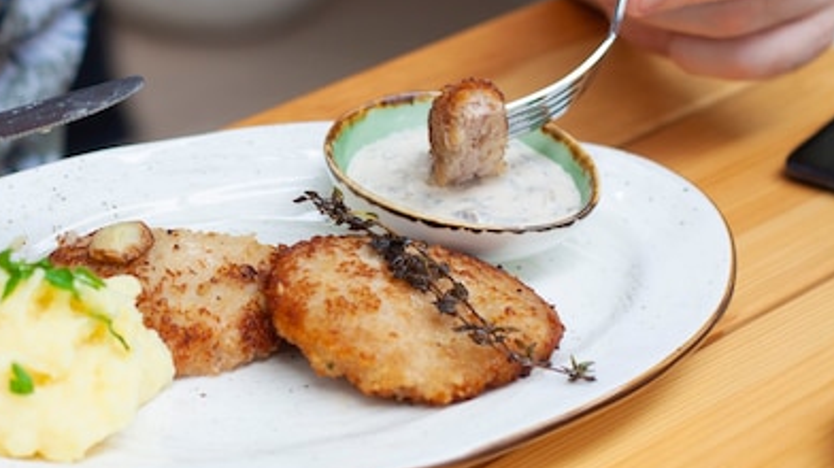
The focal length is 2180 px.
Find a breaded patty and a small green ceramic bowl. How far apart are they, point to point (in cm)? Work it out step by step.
Breaded patty: pixel (403, 322), depth ~ 67.2 cm
Small green ceramic bowl: pixel (466, 209), depth ~ 75.2 cm
Difference across the image ~ 4.8 cm
Depth difference = 75.2 - 67.2 = 8.0 cm
Distance = sqrt(difference across the image**2 + depth difference**2) = sqrt(4.8**2 + 8.0**2) = 9.3 cm
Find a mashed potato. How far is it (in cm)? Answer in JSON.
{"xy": [24, 358], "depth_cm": 62.6}
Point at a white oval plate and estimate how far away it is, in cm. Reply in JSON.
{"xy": [194, 422], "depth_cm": 65.7}
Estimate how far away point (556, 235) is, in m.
0.723
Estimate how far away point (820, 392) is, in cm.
67.6
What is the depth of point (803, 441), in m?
0.655
